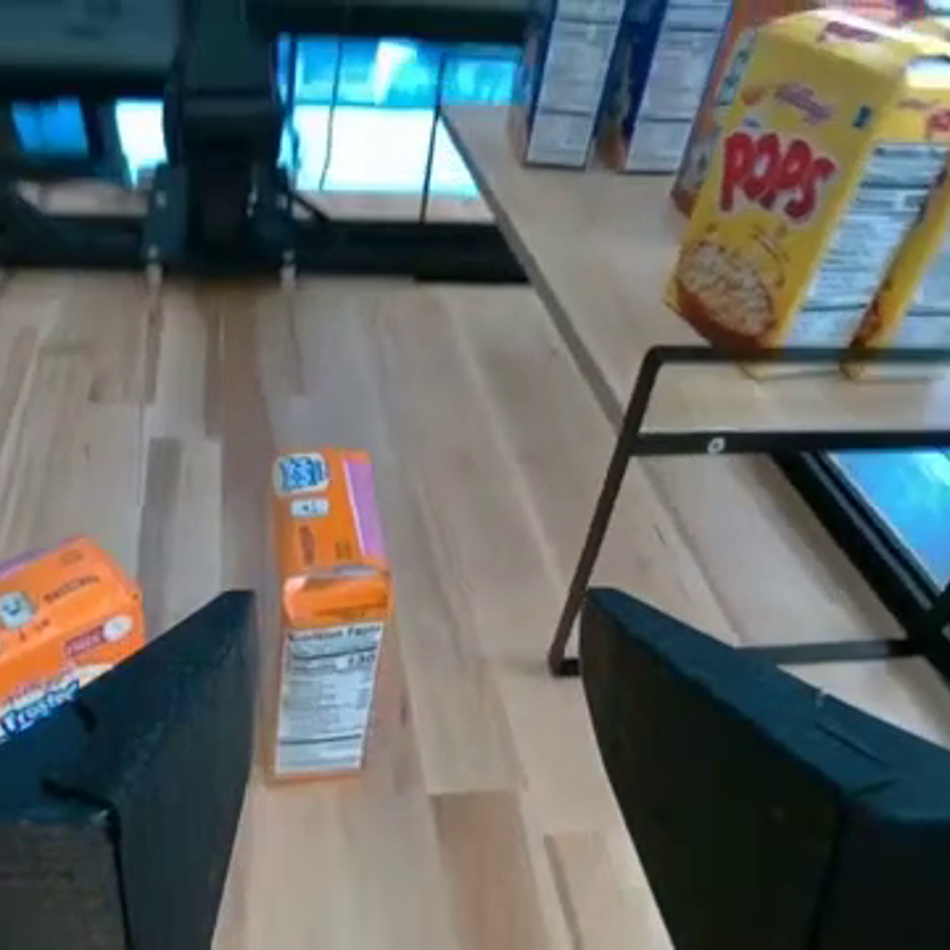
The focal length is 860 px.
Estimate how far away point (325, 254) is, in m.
0.724
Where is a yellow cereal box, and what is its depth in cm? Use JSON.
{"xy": [856, 96], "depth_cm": 30.0}
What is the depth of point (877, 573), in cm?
48.7
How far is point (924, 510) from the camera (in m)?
0.513
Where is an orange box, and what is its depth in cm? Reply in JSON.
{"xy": [1, 642], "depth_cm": 25.7}
